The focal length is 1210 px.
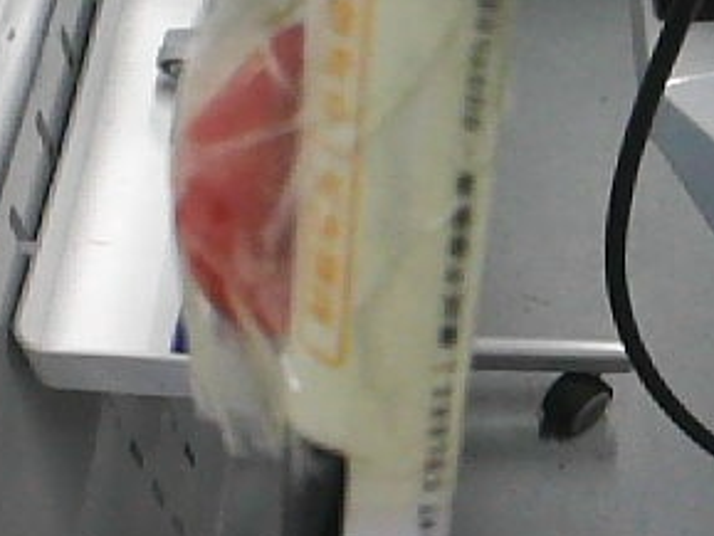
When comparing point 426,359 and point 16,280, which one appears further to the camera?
point 16,280

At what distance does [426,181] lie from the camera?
9.3 cm

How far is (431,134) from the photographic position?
0.301ft

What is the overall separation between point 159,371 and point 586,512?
798mm

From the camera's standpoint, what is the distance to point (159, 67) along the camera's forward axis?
0.484 meters

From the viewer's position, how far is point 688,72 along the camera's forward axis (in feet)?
1.276

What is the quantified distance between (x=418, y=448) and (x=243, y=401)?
0.020 m

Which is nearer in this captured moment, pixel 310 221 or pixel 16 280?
pixel 310 221

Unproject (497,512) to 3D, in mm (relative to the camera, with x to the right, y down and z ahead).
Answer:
(132, 230, 1137)

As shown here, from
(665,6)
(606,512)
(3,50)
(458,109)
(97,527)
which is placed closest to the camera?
(458,109)

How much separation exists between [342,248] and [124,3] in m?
0.441

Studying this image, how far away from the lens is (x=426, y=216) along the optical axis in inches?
3.69

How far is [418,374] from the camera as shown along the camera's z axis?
0.322 feet

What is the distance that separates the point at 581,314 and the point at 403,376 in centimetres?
121.9

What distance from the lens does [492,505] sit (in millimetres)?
1141

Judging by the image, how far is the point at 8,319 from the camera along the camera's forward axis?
0.402m

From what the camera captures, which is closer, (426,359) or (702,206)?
(426,359)

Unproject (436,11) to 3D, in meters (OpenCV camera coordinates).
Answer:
(0.006, -0.019, 0.089)

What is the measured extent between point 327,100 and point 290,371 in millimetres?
24

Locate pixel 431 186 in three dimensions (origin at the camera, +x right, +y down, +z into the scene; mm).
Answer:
(6, -6, 93)

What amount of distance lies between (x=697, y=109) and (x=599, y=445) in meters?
0.817

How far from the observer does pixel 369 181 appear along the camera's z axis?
93 mm

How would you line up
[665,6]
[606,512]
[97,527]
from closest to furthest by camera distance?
[665,6] < [97,527] < [606,512]
